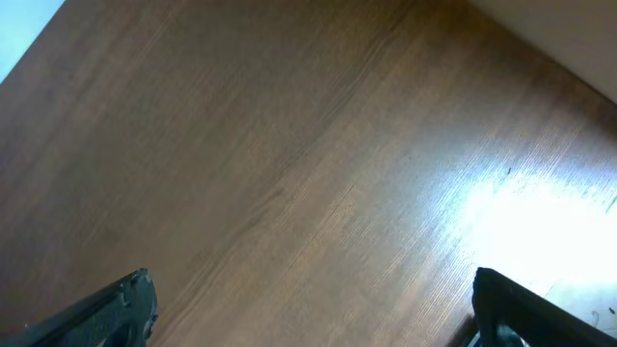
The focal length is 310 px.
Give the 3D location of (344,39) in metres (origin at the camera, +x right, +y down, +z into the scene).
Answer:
(0.056, -0.191, 0.446)

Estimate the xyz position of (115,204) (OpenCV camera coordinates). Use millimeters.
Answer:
(-272, 46, 443)

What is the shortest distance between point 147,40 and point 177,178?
0.681 feet

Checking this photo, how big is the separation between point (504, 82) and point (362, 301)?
14.41 inches

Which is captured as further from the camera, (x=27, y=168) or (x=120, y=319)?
(x=27, y=168)

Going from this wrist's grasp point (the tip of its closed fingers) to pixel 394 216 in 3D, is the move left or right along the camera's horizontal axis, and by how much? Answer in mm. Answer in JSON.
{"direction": "right", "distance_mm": 124}

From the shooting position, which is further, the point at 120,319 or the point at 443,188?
the point at 443,188

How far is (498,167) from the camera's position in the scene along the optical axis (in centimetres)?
43.2

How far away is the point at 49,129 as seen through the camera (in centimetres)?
45.1

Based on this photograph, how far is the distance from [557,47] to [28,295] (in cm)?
80.8

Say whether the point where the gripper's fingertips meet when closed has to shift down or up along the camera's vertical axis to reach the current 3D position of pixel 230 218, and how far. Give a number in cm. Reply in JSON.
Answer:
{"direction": "down", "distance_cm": 3.0}

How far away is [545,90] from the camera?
0.435m

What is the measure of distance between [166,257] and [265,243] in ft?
0.466

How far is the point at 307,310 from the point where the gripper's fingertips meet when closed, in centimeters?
37.0

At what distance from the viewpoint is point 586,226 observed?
0.426m

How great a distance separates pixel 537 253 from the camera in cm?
42.6

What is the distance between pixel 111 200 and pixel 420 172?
1.442 feet

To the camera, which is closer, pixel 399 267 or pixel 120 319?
pixel 120 319

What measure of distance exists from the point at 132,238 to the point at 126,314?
413mm

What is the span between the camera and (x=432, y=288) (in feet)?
1.403

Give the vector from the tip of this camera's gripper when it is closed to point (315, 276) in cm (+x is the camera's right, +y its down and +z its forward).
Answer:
(1.4, 10.9, 33.7)

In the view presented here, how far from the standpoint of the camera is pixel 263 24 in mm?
449

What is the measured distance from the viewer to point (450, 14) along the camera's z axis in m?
0.444

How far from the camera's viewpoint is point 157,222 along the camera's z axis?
440 millimetres

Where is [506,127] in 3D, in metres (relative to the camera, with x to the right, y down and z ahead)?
(0.281, -0.063, 0.435)
